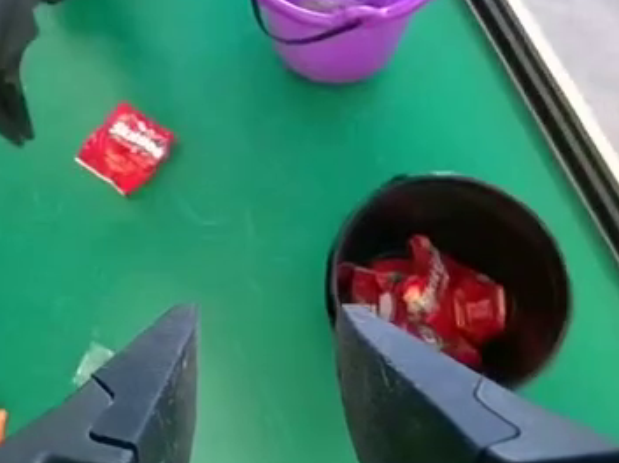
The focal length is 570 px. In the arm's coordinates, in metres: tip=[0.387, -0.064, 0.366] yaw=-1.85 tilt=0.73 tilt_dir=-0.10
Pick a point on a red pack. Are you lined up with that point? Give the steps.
Red pack: at (121, 153)
Spot straight below the gripper: (312, 425)
Gap right in the picture: about -0.164 m
Gap up in the picture: about 0.238 m
Picture right, in the arm's axes = (cos(yaw), sin(yaw)) = (cos(-1.85), sin(-1.85)) = (-0.276, -0.961)
Picture up, in the arm's axes = (-sin(yaw), cos(yaw)) = (0.961, -0.276)
Move = gap right * picture right + gap up * picture up = -0.164 * (-0.276, -0.961) + 0.238 * (0.961, -0.276) = (0.274, 0.092) m
Goal = tip + move = (0.387, -0.064) + (0.274, 0.092) = (0.661, 0.028) m
Distance to move = sqrt(0.274^2 + 0.092^2) = 0.289 m
Lined up (within 0.02 m)? 0.289 >= 0.02, so no
